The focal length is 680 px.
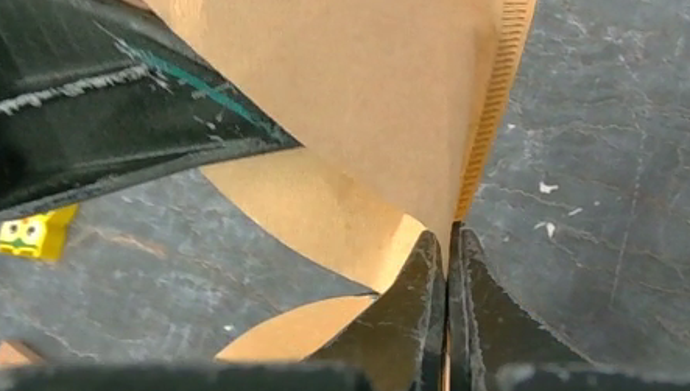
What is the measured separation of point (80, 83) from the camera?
5.92 inches

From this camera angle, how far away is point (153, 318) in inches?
19.53

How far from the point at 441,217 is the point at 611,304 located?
26.3cm

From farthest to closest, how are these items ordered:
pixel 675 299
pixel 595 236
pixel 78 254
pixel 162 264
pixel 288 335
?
pixel 78 254 → pixel 162 264 → pixel 595 236 → pixel 675 299 → pixel 288 335

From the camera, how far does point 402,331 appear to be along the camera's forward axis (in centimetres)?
8.9

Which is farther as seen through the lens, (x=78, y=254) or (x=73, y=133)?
(x=78, y=254)

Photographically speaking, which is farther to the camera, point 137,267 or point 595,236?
point 137,267

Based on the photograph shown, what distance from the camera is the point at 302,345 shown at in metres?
0.24

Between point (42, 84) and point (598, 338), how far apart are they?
0.30 m

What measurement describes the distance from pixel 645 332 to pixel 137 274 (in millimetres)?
351

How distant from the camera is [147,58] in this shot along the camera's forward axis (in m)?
0.14

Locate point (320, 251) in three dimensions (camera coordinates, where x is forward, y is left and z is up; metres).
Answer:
(0.167, 0.005, -0.013)

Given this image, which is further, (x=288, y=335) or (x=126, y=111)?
(x=288, y=335)

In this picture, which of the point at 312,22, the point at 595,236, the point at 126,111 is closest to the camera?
the point at 312,22

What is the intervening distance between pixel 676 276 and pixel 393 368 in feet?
1.03

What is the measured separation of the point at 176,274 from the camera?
0.50 meters

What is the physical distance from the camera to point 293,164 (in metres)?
0.16

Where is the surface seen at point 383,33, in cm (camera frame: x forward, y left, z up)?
(13.7, -0.8, 3.3)

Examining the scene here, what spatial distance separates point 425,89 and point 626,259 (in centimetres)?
26.4

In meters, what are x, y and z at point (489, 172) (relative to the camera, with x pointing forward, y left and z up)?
(0.406, -0.090, 0.014)

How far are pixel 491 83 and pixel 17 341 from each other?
19.64 inches

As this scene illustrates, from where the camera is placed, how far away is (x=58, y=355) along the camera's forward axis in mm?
527

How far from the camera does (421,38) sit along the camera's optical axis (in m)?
0.14
